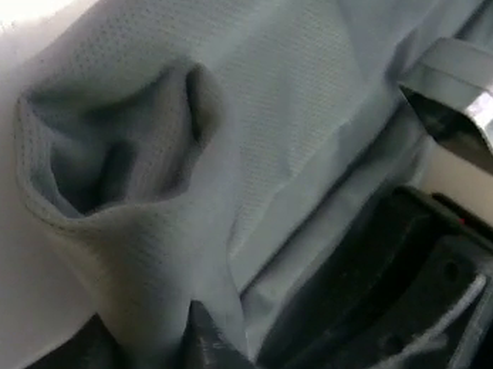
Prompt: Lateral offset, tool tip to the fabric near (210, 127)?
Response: Right 0.5 inches.

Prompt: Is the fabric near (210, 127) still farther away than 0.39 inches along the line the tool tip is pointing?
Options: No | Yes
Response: Yes

